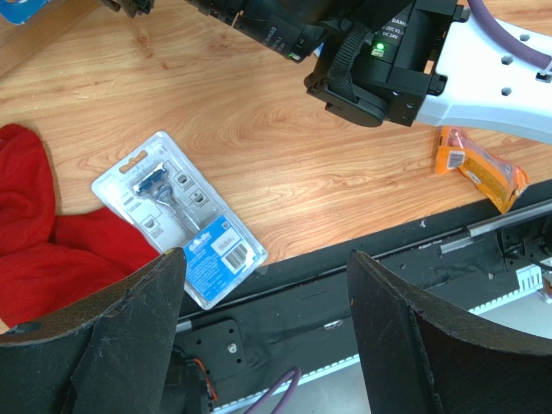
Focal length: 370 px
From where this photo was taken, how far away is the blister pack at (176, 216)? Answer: 42.4 centimetres
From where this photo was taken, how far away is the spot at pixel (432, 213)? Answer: 53.5 centimetres
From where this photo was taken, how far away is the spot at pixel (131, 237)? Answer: 40.1 centimetres
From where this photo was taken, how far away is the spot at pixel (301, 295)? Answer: 48.4 centimetres
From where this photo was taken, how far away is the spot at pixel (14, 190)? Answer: 37.0 centimetres
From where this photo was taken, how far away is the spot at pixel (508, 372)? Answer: 5.0 centimetres
